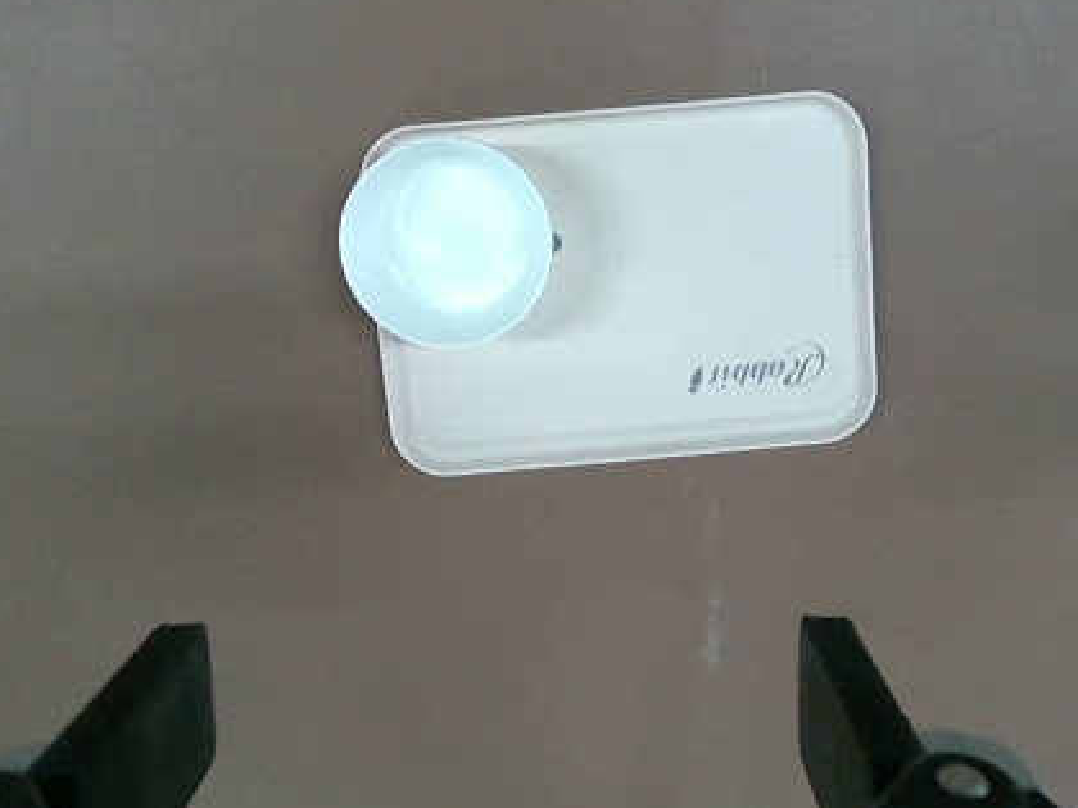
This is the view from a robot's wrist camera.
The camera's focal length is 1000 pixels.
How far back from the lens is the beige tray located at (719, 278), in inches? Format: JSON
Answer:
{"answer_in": 24.2}
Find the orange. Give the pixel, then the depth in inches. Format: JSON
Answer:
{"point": null, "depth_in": null}
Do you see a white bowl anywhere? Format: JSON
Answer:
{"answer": true}
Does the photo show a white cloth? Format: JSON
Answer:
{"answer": false}
